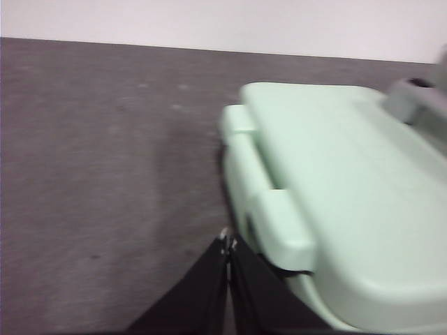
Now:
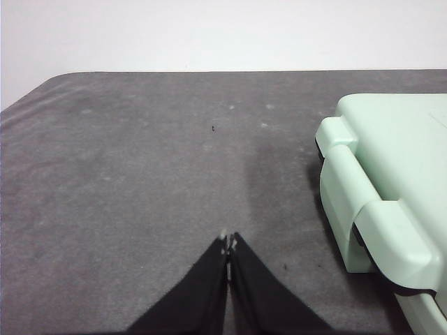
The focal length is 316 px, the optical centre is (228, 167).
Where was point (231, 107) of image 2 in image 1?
[142, 85]
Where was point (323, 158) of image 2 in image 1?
[226, 146]
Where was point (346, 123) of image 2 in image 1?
[248, 112]
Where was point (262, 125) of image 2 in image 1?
[173, 106]
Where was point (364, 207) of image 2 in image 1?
[257, 196]
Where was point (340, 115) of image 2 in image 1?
[243, 103]
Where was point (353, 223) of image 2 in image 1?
[248, 211]
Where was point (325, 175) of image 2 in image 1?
[227, 163]
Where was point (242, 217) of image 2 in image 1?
[148, 204]
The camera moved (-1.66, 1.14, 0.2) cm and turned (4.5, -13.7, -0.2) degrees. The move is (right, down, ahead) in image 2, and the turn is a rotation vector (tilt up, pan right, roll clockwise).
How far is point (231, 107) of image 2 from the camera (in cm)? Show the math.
Same point in image 1: (142, 85)
Lens distortion: small
Corrected for the turn = (142, 85) rotated by (-4.5, 13.7, 0.2) degrees = (221, 113)
Disparity in x = 221 − 231 = -10 px
Pixels from centre = 221 − 228 = -7 px
Depth = (focal length × move right − pixels from centre × move ahead) / disparity = (316 × (-1.66) − (-7) × 0.2) / (-10) = (-524.56 − (-1.4)) / (-10) = -523.16 / (-10) = 52.3 cm
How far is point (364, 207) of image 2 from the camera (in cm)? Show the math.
Same point in image 1: (257, 196)
Lens distortion: small
Corrected for the turn = (257, 196) rotated by (-4.5, 13.7, 0.2) degrees = (337, 224)
Disparity in x = 337 − 364 = -27 px
Pixels from centre = 337 − 228 = 109 px
Depth = (focal length × move right − pixels from centre × move ahead) / disparity = (316 × (-1.66) − 109 × 0.2) / (-27) = (-524.56 − 21.8) / (-27) = -546.36 / (-27) = 20.2 cm
